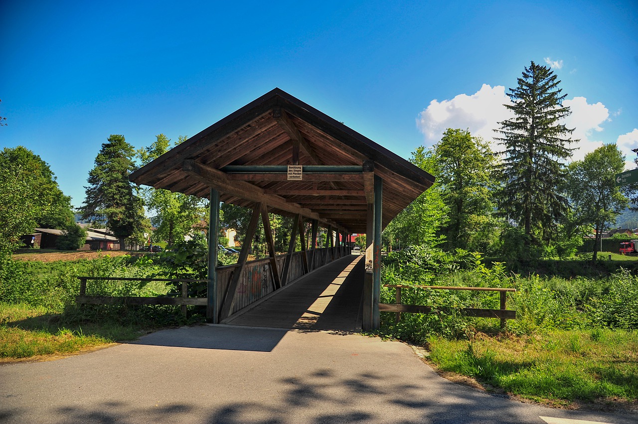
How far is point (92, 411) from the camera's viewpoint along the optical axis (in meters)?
3.27

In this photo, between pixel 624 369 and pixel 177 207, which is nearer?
pixel 624 369

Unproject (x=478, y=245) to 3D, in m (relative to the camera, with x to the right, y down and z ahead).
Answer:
(13.35, 2.80, 31.20)

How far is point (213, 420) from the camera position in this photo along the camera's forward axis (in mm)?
3156

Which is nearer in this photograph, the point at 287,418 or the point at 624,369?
the point at 287,418

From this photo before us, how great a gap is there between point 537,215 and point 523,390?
29.9 meters

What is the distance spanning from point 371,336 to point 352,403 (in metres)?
2.97

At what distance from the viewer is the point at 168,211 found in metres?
31.7

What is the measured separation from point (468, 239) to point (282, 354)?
28.3m

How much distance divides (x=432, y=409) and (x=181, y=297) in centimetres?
511

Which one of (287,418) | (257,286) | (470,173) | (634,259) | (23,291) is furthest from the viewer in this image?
(634,259)

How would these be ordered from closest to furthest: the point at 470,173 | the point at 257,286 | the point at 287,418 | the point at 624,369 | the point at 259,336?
the point at 287,418 < the point at 624,369 < the point at 259,336 < the point at 257,286 < the point at 470,173

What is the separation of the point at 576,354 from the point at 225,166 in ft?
21.3

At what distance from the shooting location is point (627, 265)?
29734 millimetres

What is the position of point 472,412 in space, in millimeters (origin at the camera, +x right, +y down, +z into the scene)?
(1392, 1824, 3381)

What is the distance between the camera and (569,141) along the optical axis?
3012 cm

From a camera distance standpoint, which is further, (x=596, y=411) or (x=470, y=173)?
(x=470, y=173)

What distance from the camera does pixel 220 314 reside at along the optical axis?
7445mm

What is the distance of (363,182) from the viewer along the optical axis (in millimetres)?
7035

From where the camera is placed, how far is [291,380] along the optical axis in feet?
13.7

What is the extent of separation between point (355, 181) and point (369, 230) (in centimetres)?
101

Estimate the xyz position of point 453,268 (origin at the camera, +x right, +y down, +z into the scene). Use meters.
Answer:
(4.18, 1.76, 11.53)

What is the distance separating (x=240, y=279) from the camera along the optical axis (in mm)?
8258
